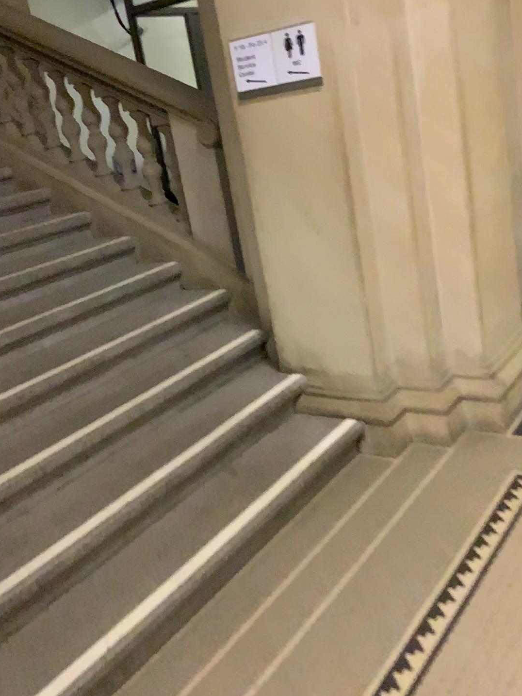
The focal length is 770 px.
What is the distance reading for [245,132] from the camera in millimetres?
3358

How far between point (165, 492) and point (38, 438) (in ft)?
1.73

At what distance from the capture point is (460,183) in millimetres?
3218

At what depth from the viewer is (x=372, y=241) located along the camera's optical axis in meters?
3.26

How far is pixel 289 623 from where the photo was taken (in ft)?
7.98

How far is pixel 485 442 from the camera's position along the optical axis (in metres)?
3.33

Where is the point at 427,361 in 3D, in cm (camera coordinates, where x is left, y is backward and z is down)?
(-75, -348, 6)

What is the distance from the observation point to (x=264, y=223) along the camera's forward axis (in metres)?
3.45

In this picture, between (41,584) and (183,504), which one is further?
(183,504)

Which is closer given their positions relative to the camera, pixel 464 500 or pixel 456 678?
pixel 456 678

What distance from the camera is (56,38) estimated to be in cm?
447

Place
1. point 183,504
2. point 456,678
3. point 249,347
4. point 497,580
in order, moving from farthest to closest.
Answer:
point 249,347
point 183,504
point 497,580
point 456,678

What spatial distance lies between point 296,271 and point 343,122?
70 centimetres

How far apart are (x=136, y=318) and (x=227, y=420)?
87cm

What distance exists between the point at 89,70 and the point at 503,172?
2.39 m

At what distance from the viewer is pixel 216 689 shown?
7.30 ft

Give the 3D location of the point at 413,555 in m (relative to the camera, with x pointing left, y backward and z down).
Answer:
(-0.51, -2.65, 0.70)

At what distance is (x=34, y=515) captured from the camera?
2678mm

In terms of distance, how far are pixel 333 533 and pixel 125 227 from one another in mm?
2307

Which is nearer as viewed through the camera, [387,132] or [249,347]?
[387,132]

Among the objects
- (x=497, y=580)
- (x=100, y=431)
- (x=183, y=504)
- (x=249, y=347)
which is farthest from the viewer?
(x=249, y=347)

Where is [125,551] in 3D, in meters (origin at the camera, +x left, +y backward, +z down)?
(0.46, -2.69, 0.69)

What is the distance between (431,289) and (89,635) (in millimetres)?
1965
